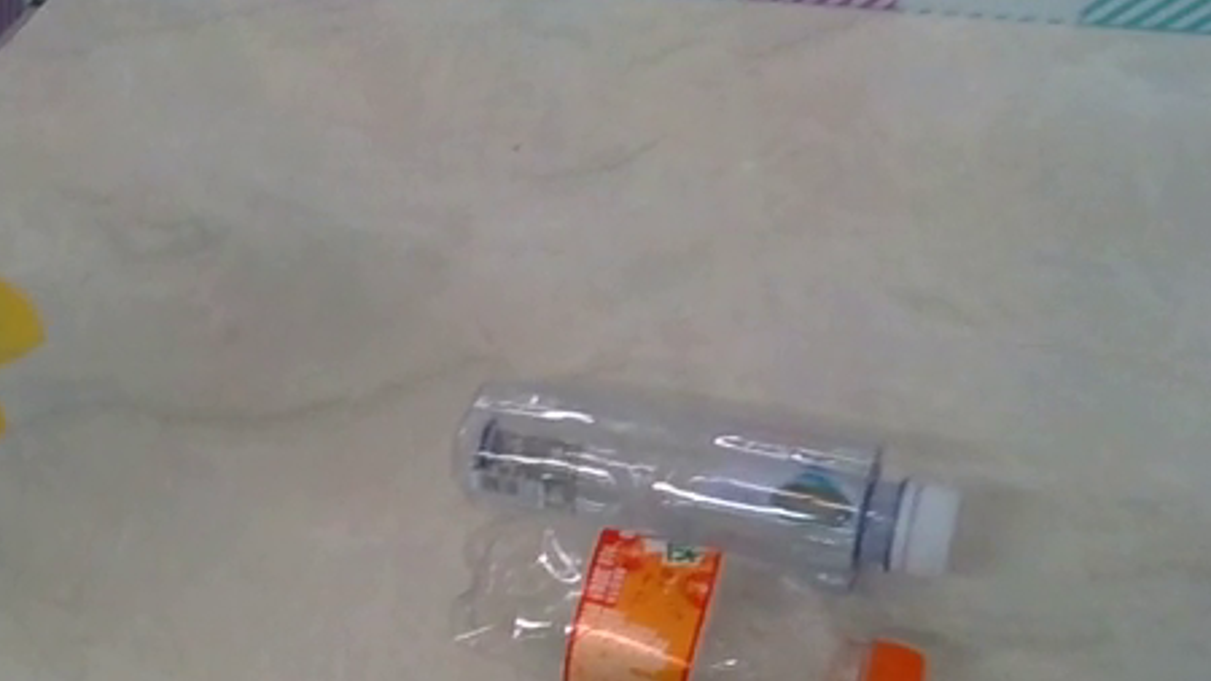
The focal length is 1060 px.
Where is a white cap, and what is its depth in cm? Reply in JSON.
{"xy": [924, 531], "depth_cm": 34.5}
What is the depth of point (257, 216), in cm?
59.5
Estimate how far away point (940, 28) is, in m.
0.523
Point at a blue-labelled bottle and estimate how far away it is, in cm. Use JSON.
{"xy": [668, 464], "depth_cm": 40.4}
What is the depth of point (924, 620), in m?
0.373
